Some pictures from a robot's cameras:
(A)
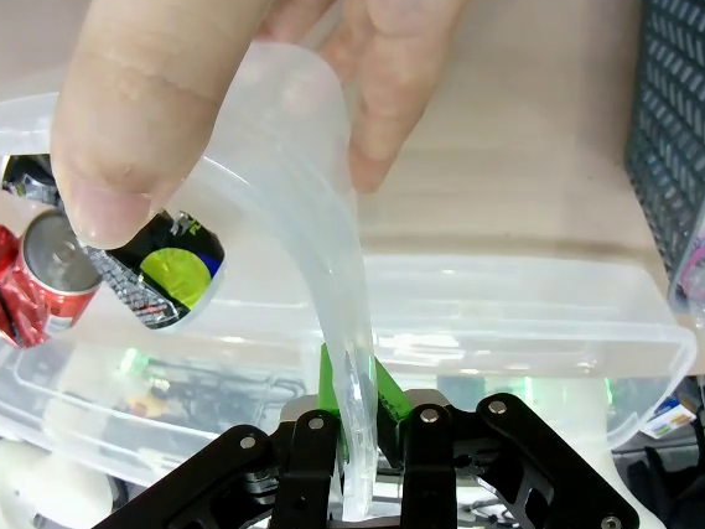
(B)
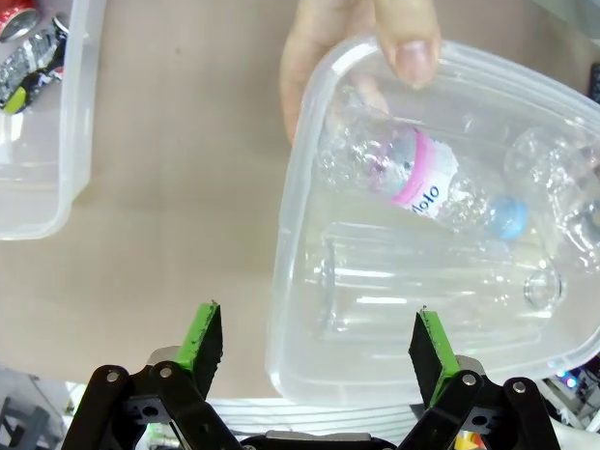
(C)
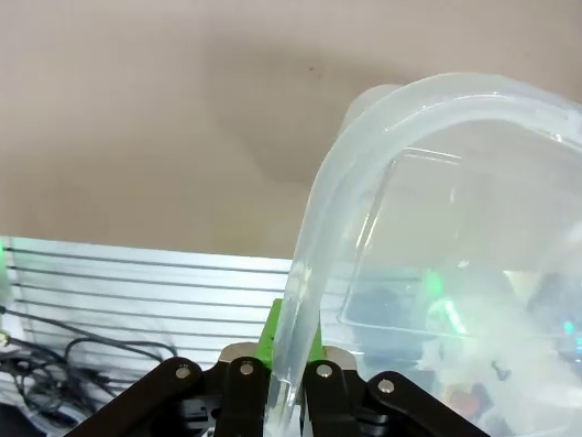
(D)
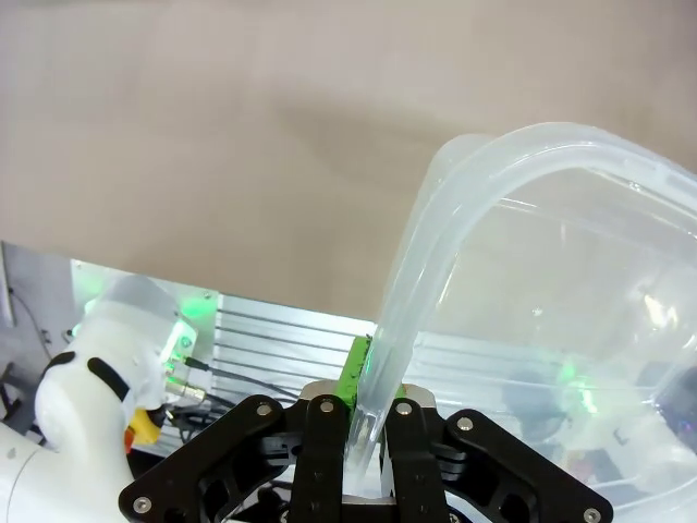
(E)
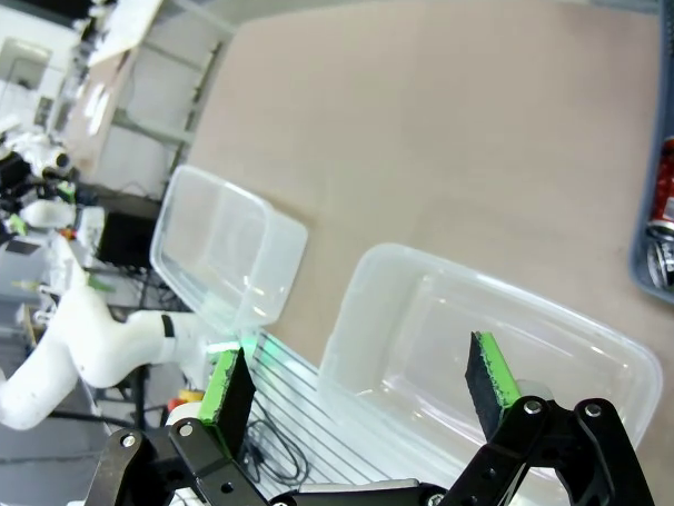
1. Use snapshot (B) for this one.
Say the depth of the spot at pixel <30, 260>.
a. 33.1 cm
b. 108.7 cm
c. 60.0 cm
a.
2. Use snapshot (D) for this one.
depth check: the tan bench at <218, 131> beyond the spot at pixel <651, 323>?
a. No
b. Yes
b.
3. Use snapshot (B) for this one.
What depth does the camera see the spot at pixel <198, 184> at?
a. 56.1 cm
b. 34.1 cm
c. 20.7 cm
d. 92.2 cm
b.
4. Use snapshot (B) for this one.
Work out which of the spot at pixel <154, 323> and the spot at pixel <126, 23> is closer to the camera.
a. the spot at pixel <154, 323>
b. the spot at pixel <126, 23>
b.
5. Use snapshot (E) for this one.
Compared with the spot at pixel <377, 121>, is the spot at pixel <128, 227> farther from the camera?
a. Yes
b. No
a.
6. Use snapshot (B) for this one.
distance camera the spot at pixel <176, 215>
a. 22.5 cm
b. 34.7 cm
b.
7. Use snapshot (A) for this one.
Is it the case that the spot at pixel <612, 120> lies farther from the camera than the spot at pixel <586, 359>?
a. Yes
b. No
b.
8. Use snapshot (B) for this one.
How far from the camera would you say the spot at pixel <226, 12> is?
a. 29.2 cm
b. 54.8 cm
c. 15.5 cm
a.
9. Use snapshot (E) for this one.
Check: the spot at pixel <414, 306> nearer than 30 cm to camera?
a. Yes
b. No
b.
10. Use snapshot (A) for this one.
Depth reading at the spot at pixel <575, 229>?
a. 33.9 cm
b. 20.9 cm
a.
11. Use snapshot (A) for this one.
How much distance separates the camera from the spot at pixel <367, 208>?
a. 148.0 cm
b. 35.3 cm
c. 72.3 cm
b.
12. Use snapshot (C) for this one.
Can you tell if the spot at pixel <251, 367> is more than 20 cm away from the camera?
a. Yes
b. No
b.
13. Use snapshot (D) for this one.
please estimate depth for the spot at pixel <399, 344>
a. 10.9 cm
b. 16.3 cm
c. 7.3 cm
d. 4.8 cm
a.
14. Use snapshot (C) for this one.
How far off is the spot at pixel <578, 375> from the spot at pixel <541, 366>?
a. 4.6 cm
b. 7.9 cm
a.
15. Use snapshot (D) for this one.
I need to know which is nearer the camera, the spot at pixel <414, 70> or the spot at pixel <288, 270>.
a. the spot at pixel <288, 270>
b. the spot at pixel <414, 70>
b.
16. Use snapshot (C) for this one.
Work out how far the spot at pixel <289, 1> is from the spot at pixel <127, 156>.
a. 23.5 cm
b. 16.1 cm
b.
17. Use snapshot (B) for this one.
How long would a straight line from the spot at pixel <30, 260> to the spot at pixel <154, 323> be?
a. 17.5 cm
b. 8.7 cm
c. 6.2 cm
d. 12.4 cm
a.
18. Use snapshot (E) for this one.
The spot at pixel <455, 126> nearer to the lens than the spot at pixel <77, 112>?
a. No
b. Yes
b.
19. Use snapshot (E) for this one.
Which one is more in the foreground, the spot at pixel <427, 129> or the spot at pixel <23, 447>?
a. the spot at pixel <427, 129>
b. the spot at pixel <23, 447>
a.
